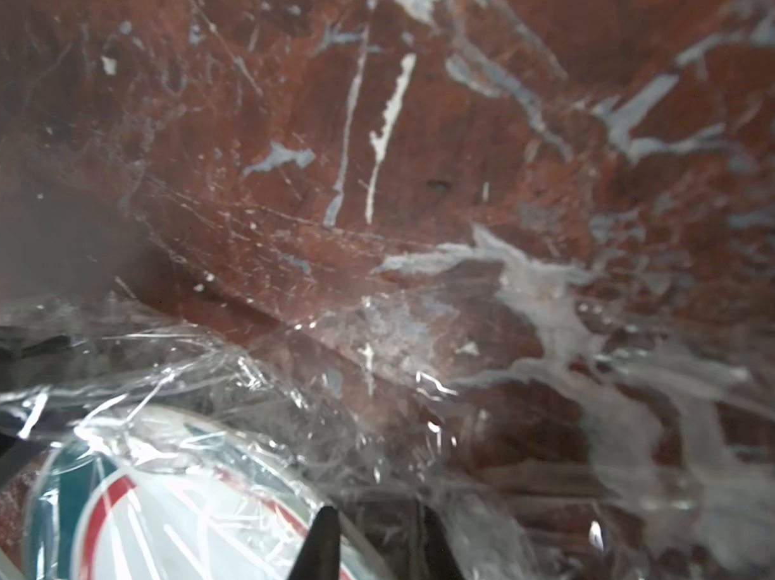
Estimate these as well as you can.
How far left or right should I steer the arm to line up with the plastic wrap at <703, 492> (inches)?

2.2 to the right

